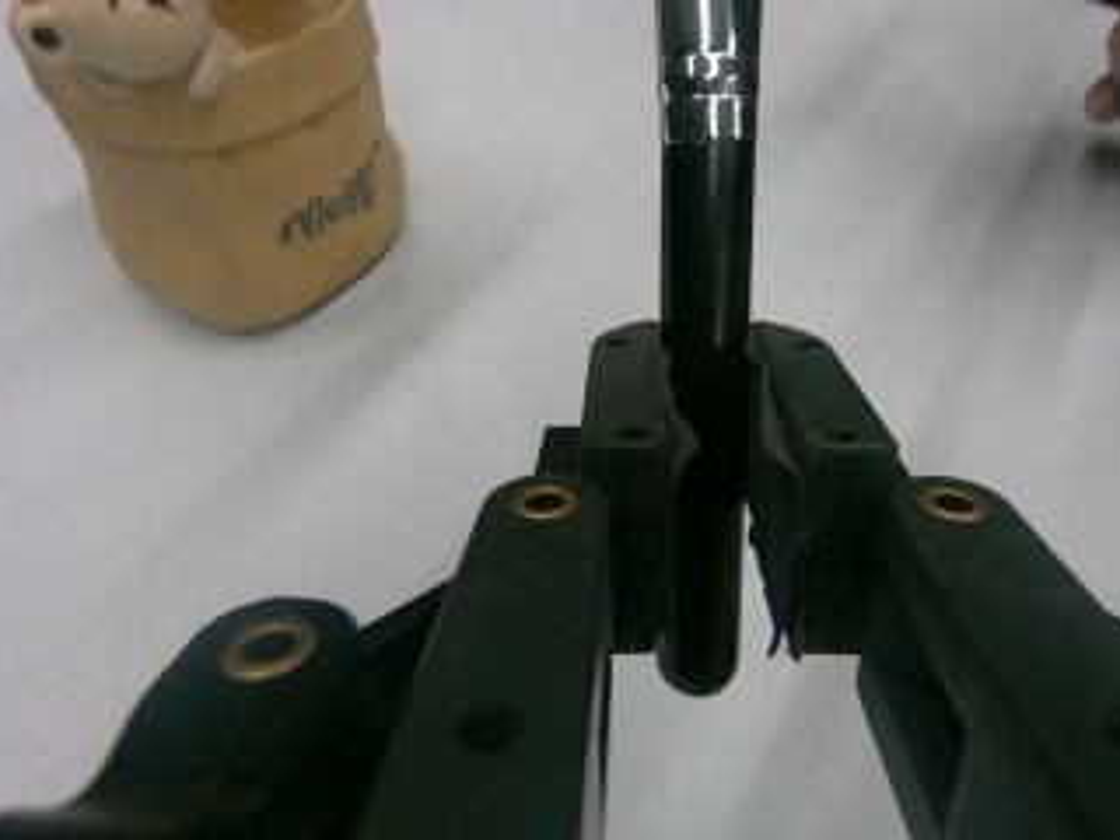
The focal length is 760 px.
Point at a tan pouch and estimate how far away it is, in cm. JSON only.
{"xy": [246, 183], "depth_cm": 18.5}
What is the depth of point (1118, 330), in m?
0.262
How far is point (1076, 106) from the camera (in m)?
0.343
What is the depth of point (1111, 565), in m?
0.208
